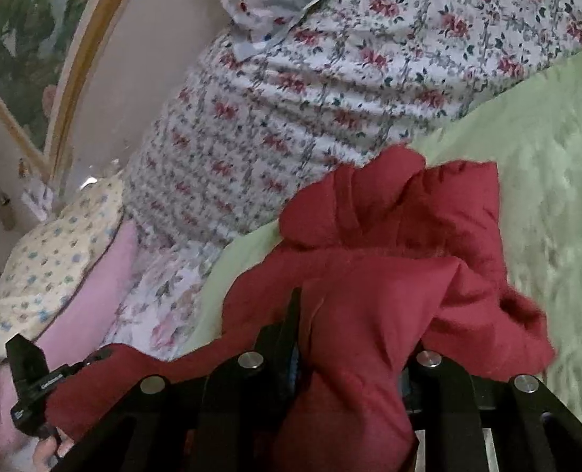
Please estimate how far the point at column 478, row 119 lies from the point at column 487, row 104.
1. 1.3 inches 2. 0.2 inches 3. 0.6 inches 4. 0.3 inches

1

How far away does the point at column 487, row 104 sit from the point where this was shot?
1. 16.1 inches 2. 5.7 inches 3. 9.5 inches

1

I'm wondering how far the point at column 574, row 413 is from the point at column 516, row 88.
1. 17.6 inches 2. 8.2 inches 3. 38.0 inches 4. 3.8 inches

1

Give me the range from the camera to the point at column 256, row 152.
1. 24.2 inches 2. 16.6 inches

1

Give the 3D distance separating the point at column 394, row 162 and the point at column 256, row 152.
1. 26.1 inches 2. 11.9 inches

2

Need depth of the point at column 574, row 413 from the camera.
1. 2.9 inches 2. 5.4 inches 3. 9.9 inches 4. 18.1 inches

2

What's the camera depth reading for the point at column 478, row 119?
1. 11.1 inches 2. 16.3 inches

2

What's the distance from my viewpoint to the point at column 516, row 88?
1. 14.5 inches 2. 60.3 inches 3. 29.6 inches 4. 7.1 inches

1

